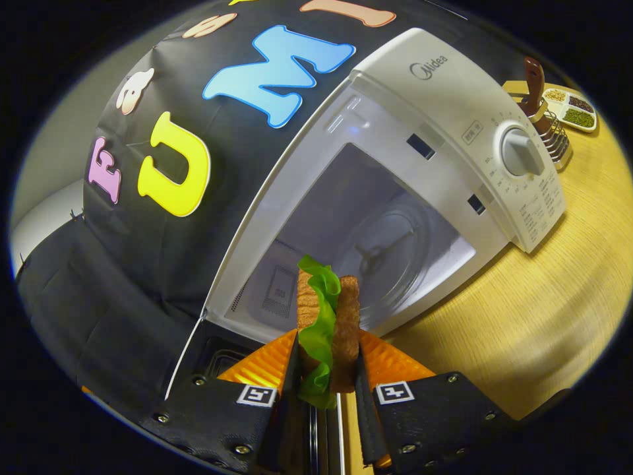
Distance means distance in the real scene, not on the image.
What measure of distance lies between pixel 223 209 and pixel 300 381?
0.546 meters

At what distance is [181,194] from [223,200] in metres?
0.149

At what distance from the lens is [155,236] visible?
61.5 cm

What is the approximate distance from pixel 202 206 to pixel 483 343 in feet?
2.230

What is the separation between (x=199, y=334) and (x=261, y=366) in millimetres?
154

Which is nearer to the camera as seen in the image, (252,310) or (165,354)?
(252,310)

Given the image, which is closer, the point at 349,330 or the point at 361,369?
the point at 361,369

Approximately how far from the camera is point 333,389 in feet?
0.296

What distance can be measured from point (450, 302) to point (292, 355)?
201mm

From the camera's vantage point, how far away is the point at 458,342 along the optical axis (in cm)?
15.8

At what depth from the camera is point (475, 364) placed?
123mm

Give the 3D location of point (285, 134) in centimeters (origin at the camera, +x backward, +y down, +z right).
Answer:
(-43.4, -27.2, -7.3)

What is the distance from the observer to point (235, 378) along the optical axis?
0.071 m

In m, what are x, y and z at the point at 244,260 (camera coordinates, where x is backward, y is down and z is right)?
(-0.170, 0.022, -0.060)

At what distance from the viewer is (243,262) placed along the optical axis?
0.563ft

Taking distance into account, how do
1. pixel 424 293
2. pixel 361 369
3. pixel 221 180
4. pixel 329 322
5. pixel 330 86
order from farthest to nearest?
1. pixel 221 180
2. pixel 330 86
3. pixel 424 293
4. pixel 329 322
5. pixel 361 369

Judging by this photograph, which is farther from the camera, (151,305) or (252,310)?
(151,305)

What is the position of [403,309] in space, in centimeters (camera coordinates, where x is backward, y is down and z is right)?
(-22.0, 9.5, 10.2)

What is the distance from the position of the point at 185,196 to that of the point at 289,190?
1.779 ft

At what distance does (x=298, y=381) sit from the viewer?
0.287ft

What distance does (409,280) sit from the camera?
0.769 ft

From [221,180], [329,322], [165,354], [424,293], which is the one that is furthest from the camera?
[165,354]

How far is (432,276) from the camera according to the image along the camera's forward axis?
0.675 ft
